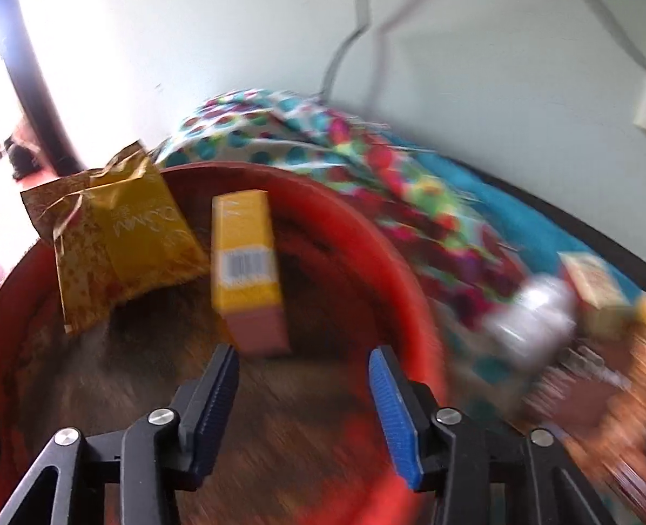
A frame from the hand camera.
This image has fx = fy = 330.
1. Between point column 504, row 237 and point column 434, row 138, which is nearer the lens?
Point column 504, row 237
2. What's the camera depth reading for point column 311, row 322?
About 20.1 centimeters
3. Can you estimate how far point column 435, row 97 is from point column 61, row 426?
About 41.6 centimeters
